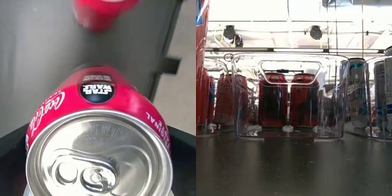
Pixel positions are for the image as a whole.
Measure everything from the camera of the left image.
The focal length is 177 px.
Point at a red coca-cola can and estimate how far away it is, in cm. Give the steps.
Position in the image: (100, 147)
Edges: (26, 131), (167, 131)
Size in the image = 167 - 26 = 141 px
Actual size ≈ 6.2 cm
Distance = focal length · actual size / size in the image = 177 · 6.2 / 141 = 7.8 cm
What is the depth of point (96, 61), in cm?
24.6
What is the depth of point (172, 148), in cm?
8.2
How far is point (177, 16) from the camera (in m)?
0.234
